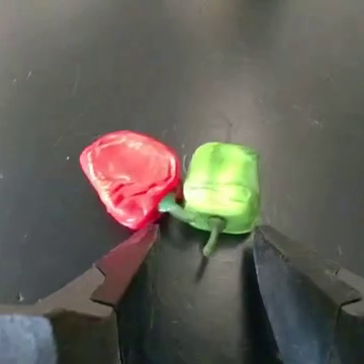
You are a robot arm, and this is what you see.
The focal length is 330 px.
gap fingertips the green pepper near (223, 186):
19 mm
